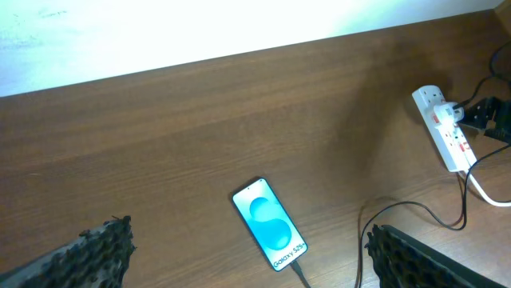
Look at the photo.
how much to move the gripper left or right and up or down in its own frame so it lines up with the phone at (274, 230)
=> Shift 3.3cm to the right and 28.0cm down.
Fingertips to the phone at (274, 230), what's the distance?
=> That's about 40.3cm.
